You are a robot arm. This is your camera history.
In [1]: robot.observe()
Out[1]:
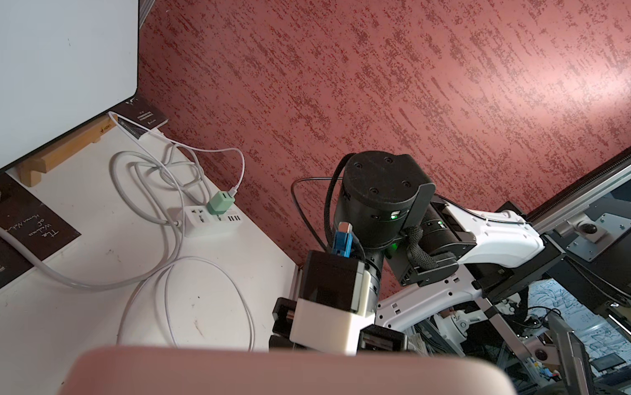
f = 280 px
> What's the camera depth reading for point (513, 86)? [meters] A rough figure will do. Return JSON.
{"value_m": 0.67}
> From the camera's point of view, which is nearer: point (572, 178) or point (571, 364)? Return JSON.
{"value": "point (571, 364)"}
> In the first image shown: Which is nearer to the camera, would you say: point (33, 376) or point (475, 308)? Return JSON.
{"value": "point (33, 376)"}
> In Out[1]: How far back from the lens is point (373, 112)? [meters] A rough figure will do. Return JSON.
{"value_m": 0.70}
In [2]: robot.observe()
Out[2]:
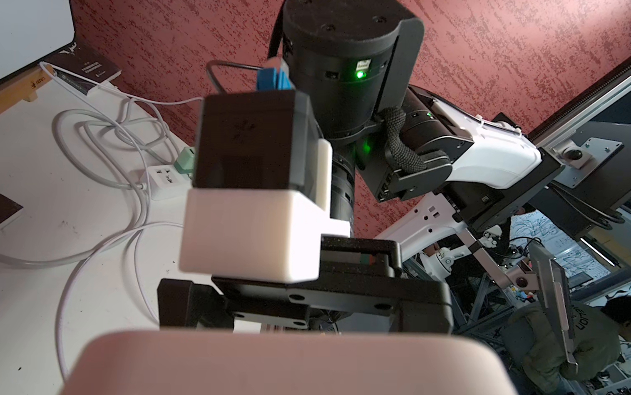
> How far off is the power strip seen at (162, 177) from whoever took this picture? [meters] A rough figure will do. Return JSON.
{"value_m": 0.47}
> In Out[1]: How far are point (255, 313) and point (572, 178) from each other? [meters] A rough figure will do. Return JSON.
{"value_m": 0.79}
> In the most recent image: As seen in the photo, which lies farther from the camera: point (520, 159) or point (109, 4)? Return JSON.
{"value": "point (109, 4)"}
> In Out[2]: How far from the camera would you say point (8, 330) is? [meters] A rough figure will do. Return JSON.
{"value_m": 0.24}
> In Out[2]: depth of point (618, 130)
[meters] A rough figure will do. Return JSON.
{"value_m": 0.70}
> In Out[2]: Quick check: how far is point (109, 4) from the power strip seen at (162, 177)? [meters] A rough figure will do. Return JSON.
{"value_m": 0.40}
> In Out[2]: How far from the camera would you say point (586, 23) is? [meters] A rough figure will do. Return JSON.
{"value_m": 0.63}
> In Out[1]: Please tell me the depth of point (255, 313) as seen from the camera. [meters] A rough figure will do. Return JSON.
{"value_m": 0.53}
